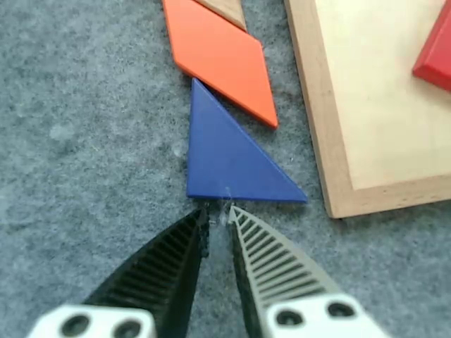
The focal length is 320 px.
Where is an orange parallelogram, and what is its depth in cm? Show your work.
Pixel: (216, 53)
Edges: (206, 84), (241, 29)
Span in the image = sqrt((241 - 206)**2 + (84 - 29)**2) = 65 px
Physical span ~ 2.5 cm
Distance = focal length * physical span / span in the image = 320 * 2.5 / 65 = 12.3 cm
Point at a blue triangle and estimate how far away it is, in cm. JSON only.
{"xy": [229, 167], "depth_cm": 12.3}
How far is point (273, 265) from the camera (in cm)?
8.9
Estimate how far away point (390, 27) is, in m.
0.129
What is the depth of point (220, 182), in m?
0.123
